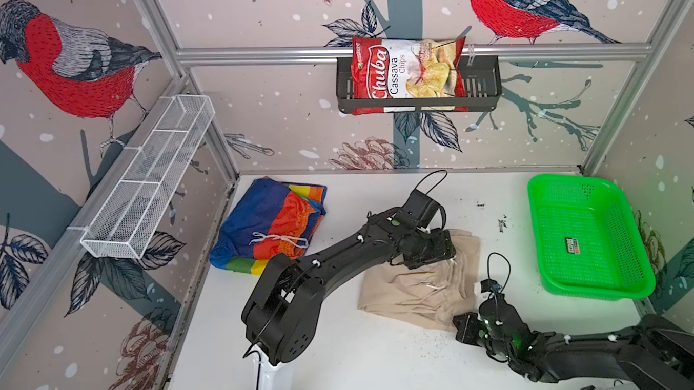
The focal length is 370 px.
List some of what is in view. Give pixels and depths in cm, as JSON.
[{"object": "white wire mesh shelf", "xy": [176, 125], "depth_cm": 92.2}, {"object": "black wire basket", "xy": [484, 92], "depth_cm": 97.2}]
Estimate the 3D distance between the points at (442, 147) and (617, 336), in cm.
82.4
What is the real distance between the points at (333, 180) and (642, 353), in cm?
99.2
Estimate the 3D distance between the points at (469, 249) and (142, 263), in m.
0.806
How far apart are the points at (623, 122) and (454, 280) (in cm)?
71.6
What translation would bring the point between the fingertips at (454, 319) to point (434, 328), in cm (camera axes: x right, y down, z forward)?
-5.1, 1.5, -2.0
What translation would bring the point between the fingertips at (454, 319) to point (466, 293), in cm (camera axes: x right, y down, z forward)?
2.6, -6.7, -1.5
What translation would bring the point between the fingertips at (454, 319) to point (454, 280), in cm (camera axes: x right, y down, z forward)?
0.1, -9.5, 0.5
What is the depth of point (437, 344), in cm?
87.4
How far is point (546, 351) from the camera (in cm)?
63.0
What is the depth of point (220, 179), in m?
1.245
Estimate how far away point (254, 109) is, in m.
1.112
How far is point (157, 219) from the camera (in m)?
0.728
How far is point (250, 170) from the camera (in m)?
1.286
